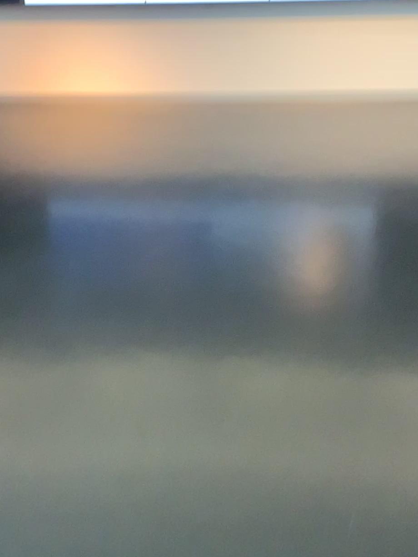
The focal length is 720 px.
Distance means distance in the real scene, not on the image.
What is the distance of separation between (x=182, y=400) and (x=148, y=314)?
597mm

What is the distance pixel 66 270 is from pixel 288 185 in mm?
1676

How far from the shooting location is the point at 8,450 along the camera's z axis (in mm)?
2371

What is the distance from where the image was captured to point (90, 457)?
7.69ft

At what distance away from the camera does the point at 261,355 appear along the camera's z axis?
9.34ft

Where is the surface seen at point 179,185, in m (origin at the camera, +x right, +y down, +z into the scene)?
(-0.19, -0.58, 4.46)

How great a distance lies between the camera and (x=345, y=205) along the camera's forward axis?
4173 millimetres

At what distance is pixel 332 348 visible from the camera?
114 inches

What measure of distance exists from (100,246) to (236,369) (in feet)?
4.03

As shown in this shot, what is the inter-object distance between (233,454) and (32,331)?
1.08m

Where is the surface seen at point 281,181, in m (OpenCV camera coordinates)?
(0.46, -0.62, 4.60)

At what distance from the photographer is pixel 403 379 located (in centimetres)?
272

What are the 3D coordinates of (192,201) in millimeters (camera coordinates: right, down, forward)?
(-95, -445, 4200)

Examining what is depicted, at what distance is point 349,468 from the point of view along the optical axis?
7.58 ft

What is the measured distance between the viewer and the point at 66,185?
178 inches

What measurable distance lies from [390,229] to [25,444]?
228 cm

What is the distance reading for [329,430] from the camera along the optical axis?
2462 millimetres
